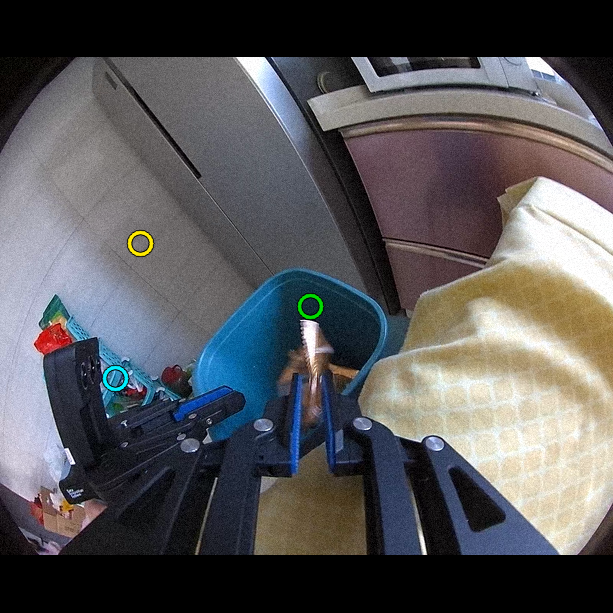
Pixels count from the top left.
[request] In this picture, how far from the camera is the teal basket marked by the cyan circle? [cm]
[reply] 80.1 cm
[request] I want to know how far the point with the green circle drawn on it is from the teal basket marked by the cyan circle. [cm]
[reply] 106.2 cm
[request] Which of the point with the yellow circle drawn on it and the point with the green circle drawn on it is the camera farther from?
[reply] the point with the yellow circle drawn on it
